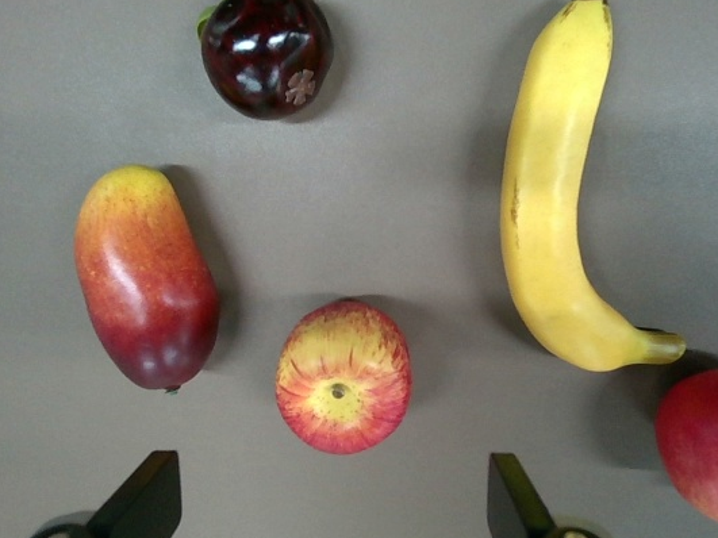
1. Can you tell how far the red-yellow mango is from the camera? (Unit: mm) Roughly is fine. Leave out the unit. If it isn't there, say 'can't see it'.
260
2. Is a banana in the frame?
Yes
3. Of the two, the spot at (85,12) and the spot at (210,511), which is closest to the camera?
spot at (85,12)
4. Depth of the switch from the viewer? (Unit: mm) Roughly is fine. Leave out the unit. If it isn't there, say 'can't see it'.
can't see it
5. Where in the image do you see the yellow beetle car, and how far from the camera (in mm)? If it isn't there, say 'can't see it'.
can't see it
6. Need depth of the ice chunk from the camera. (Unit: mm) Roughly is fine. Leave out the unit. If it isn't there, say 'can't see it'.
can't see it
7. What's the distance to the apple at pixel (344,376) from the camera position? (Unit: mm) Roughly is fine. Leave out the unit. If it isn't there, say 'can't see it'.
247
